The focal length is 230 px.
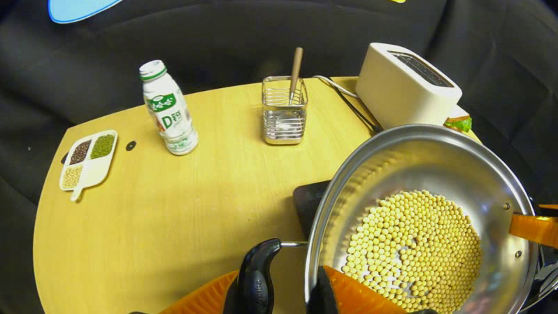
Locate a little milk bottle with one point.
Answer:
(168, 117)

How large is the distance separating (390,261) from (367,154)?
118 mm

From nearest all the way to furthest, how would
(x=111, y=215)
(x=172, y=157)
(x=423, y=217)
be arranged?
(x=423, y=217) → (x=111, y=215) → (x=172, y=157)

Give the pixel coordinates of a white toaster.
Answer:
(405, 85)

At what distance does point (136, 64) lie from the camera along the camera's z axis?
420 millimetres

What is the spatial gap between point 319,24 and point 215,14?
258mm

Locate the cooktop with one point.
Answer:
[310,201]

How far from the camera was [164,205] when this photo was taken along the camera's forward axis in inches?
10.22

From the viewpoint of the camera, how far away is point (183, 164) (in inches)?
11.91

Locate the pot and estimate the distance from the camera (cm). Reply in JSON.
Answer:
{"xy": [425, 229], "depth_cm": 18.4}

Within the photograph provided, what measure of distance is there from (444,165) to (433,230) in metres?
0.081

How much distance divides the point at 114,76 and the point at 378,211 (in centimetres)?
62.0

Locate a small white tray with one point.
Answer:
(88, 160)

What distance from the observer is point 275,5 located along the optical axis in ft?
1.338

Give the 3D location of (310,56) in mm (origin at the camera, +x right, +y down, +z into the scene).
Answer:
(86, -308, 547)

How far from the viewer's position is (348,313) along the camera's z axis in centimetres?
7.3

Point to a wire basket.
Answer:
(284, 111)

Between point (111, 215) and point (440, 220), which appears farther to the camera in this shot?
point (111, 215)

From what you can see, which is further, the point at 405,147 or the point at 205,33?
the point at 205,33

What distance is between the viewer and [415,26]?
461 millimetres

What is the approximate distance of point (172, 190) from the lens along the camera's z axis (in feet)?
0.898

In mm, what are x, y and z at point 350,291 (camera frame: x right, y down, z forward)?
(39, 80, 94)

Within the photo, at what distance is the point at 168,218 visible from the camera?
0.249 metres
